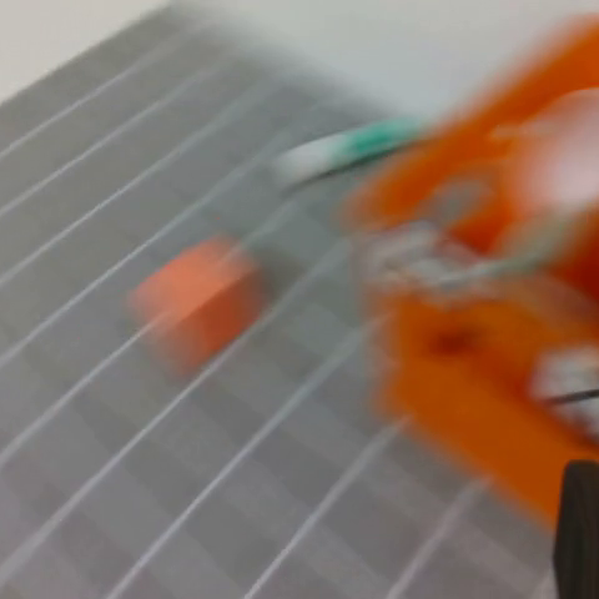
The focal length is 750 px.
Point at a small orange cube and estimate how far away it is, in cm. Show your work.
Pixel: (200, 300)
Edges: (171, 260), (231, 340)
Size in pixels = sqrt((231 - 171)^2 + (340 - 260)^2) = 100 px
Actual size: about 5.2 cm
Distance = focal length * actual size / size in pixels = 750 * 5.2 / 100 = 39.0 cm
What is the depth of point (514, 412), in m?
0.30
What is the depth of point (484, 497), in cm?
34.2
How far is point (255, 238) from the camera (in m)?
0.45
